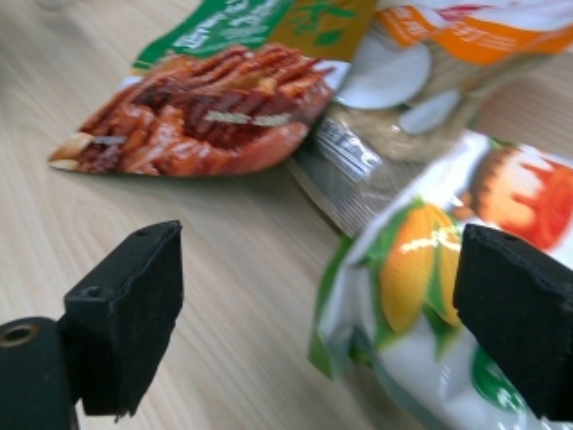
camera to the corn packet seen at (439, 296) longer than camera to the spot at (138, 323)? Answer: Yep.
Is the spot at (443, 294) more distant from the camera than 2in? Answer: Yep.
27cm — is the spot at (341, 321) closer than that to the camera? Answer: Yep.
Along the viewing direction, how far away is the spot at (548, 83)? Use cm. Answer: 23.7cm.
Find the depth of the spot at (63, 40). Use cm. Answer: 29.0cm.
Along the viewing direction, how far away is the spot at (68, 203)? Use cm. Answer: 19.9cm.
